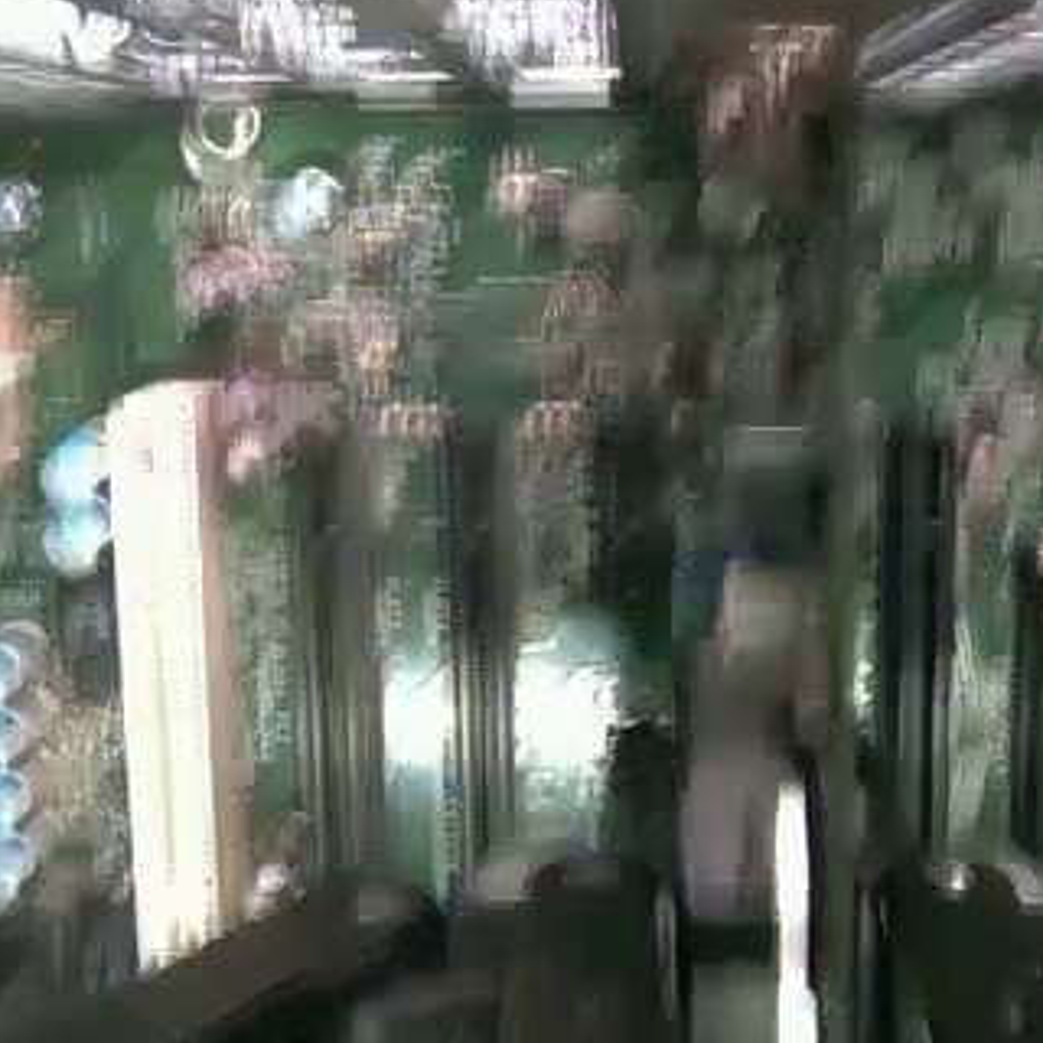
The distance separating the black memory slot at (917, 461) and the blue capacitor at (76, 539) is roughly 5 inches.
